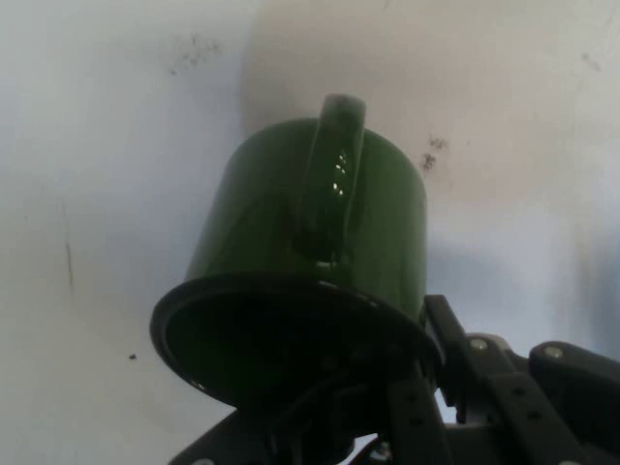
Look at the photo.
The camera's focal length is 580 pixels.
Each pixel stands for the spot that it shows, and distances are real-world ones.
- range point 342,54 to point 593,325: 0.157 m
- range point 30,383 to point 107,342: 0.064 m
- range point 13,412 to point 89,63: 0.218 m
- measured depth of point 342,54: 0.245 m
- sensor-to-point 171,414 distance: 0.328 m
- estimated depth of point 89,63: 0.276 m
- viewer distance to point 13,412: 0.357 m
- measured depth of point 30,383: 0.347 m
